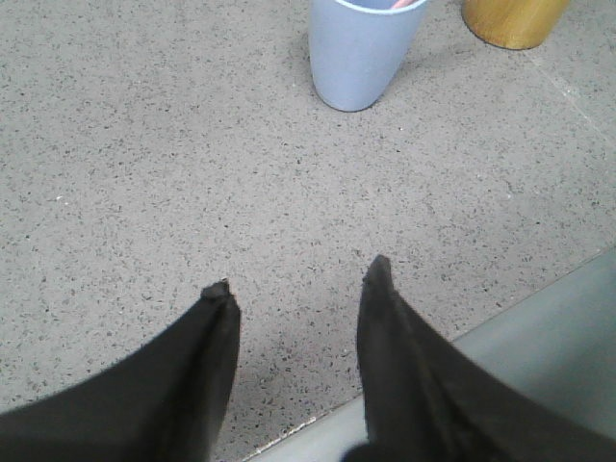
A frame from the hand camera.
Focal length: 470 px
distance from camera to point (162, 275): 300 millimetres
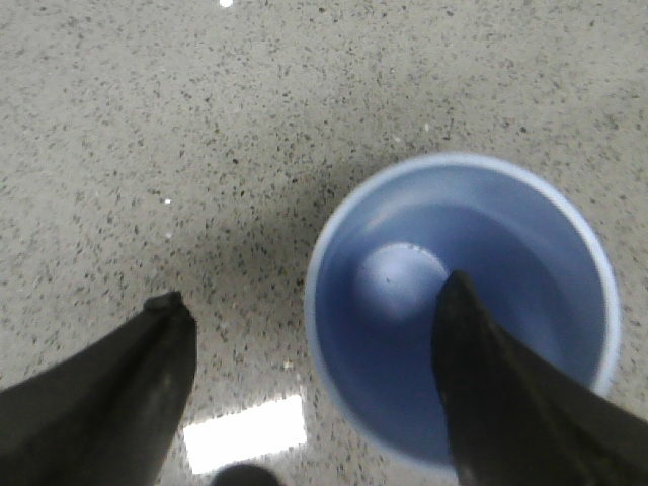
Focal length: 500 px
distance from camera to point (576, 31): 248 millimetres
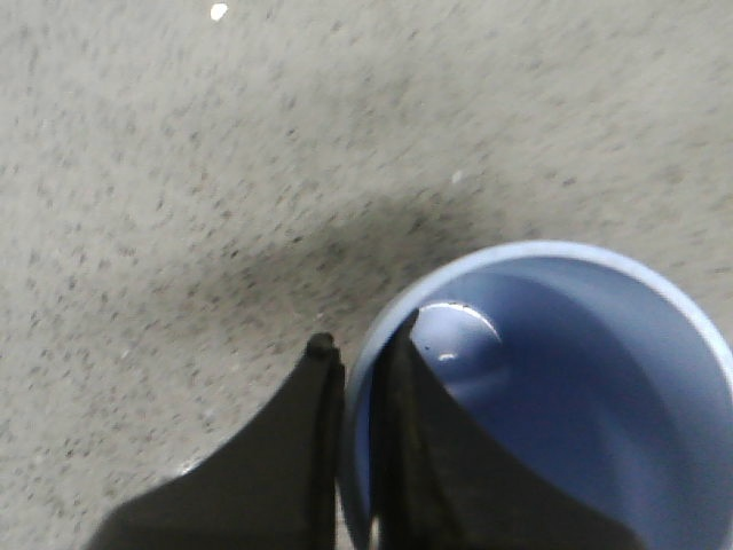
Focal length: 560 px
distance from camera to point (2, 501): 215 millimetres
